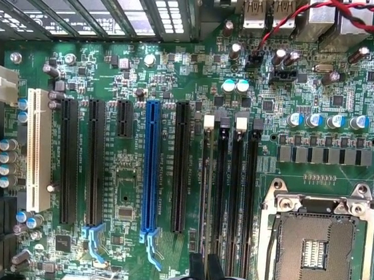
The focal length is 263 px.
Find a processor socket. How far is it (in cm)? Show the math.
Pixel: (317, 246)
Edge pixels: (258, 240), (373, 250)
Size in the image = sqrt((373 - 258)^2 + (250 - 240)^2) = 115 px
True size ≈ 7.8 cm
Depth = focal length * true size / size in the image = 263 * 7.8 / 115 = 17.8 cm
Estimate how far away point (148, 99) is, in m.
0.187
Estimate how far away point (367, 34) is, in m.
0.146
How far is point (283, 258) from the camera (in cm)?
18.3
